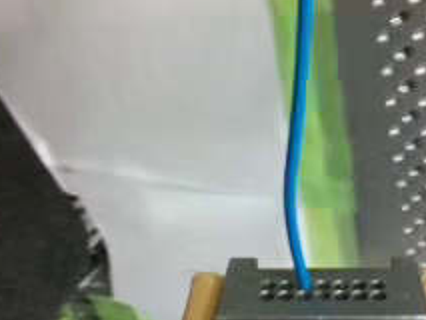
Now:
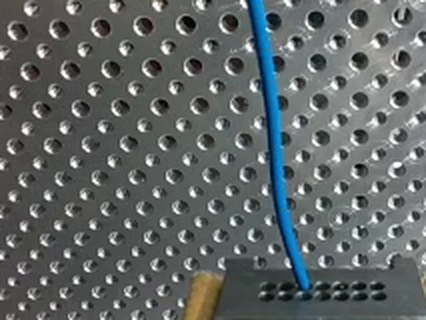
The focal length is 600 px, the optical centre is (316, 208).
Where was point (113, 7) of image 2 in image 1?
out of view
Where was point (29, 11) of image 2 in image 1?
out of view
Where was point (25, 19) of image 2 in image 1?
out of view
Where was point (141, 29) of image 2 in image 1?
out of view
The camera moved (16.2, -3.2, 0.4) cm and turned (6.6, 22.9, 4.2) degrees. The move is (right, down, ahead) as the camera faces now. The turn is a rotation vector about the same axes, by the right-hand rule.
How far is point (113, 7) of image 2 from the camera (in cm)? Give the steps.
Same point in image 1: out of view, so can't triangulate
Estimated depth ≈ 27.7 cm
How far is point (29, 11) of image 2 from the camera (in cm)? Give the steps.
Same point in image 1: out of view, so can't triangulate
Estimated depth ≈ 27.9 cm
